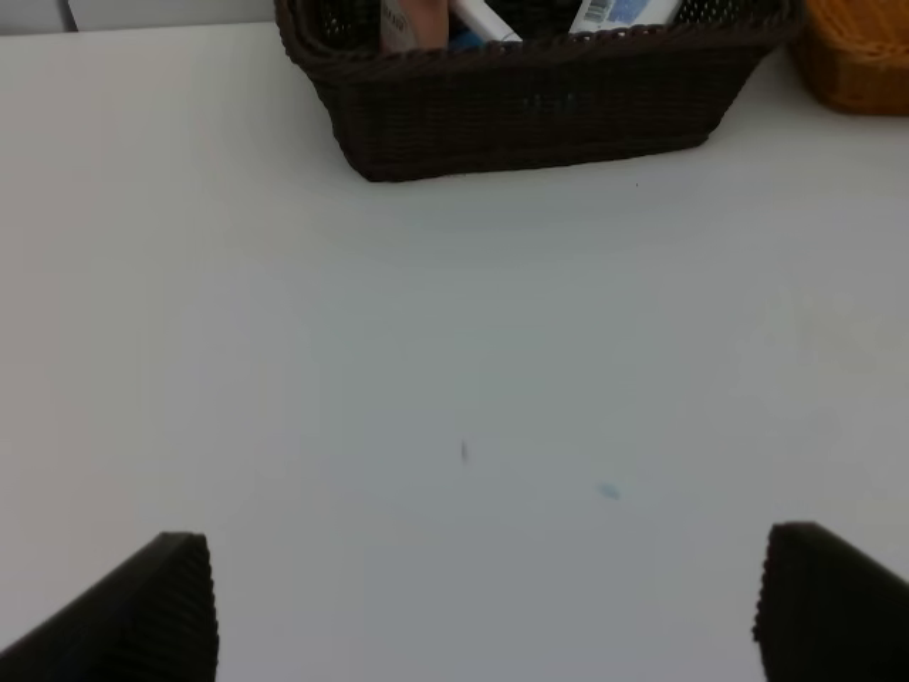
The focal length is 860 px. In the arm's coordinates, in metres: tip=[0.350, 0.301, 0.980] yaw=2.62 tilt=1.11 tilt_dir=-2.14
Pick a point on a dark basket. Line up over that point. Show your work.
Dark basket: at (540, 115)
Spot straight below the gripper: below the image
Offset right in the image ≈ 0.056 m
Offset up in the image ≈ 0.346 m
Image right, in the arm's axes = (cos(yaw), sin(yaw)) = (cos(2.62), sin(2.62)) = (-0.867, 0.498)
Image up, in the arm's axes = (-sin(yaw), cos(yaw)) = (-0.498, -0.867)
Move = offset right * image right + offset up * image up = 0.056 * (-0.867, 0.498) + 0.346 * (-0.498, -0.867) = (-0.221, -0.272) m
Goal = tip + move = (0.350, 0.301) + (-0.221, -0.272) = (0.129, 0.029) m
Length of the move = sqrt((-0.221)^2 + (-0.272)^2) = 0.350 m
Lined up to begin with (within 0.02 m)? 0.350 >= 0.02, so no
